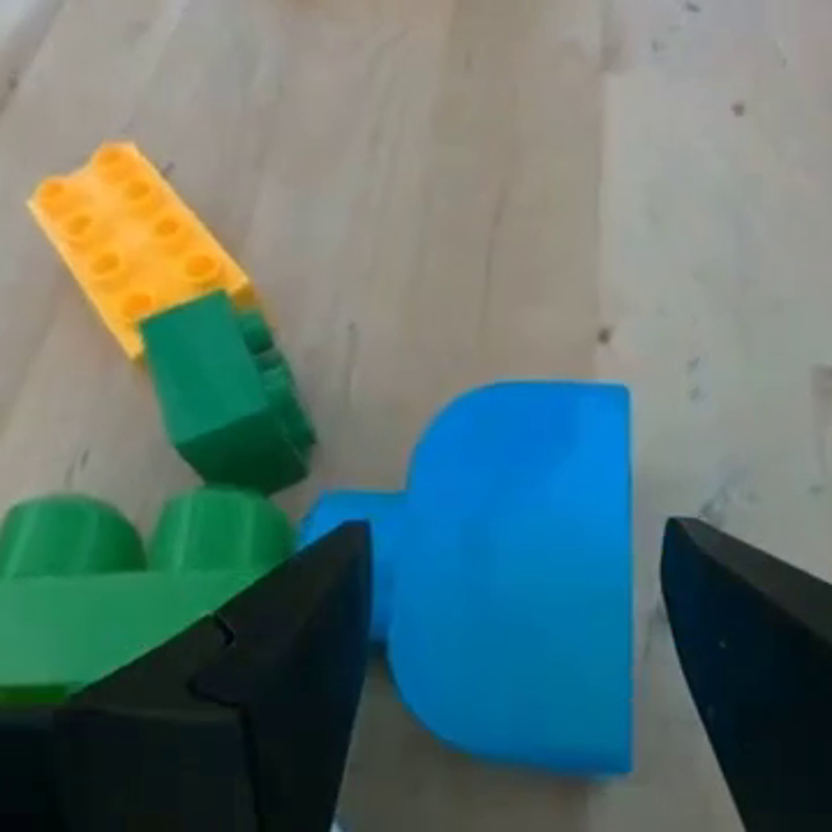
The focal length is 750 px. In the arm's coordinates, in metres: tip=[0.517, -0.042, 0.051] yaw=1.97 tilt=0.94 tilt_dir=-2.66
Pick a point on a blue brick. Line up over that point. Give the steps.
Blue brick: at (521, 581)
Spot straight below the gripper: (516, 572)
Error right in the image ≈ 0.000 m
Error up in the image ≈ -0.002 m
Image right, in the arm's axes = (cos(yaw), sin(yaw)) = (cos(1.97), sin(1.97)) = (-0.389, 0.921)
Image up, in the arm's axes = (-sin(yaw), cos(yaw)) = (-0.921, -0.389)
Move = error right * image right + error up * image up = 0.000 * (-0.389, 0.921) + (-0.002) * (-0.921, -0.389) = (0.002, 0.001) m
New position = tip + move = (0.517, -0.042) + (0.002, 0.001) = (0.519, -0.041) m
Distance to move = sqrt(0.002^2 + 0.001^2) = 0.002 m
Lined up already (within 0.02 m)? 0.002 < 0.02, so yes
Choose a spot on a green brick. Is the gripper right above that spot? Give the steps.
Green brick: at (72, 606)
Spot straight below the gripper: (516, 572)
Error right in the image ≈ -0.072 m
Error up in the image ≈ -0.004 m
Image right, in the arm's axes = (cos(yaw), sin(yaw)) = (cos(1.97), sin(1.97)) = (-0.389, 0.921)
Image up, in the arm's axes = (-sin(yaw), cos(yaw)) = (-0.921, -0.389)
Move = error right * image right + error up * image up = -0.072 * (-0.389, 0.921) + (-0.004) * (-0.921, -0.389) = (0.032, -0.065) m
New position = tip + move = (0.517, -0.042) + (0.032, -0.065) = (0.549, -0.107) m
Distance to move = sqrt(0.032^2 + (-0.065)^2) = 0.072 m
Lined up (within 0.02 m)? 0.072 >= 0.02, so no
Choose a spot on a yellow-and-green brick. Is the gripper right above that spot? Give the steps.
Yellow-and-green brick: at (169, 294)
Spot straight below the gripper: (516, 572)
Error right in the image ≈ -0.072 m
Error up in the image ≈ 0.067 m
Image right, in the arm's axes = (cos(yaw), sin(yaw)) = (cos(1.97), sin(1.97)) = (-0.389, 0.921)
Image up, in the arm's axes = (-sin(yaw), cos(yaw)) = (-0.921, -0.389)
Move = error right * image right + error up * image up = -0.072 * (-0.389, 0.921) + 0.067 * (-0.921, -0.389) = (-0.034, -0.092) m
New position = tip + move = (0.517, -0.042) + (-0.034, -0.092) = (0.483, -0.134) m
Distance to move = sqrt((-0.034)^2 + (-0.092)^2) = 0.098 m
Lined up (within 0.02 m)? 0.098 >= 0.02, so no
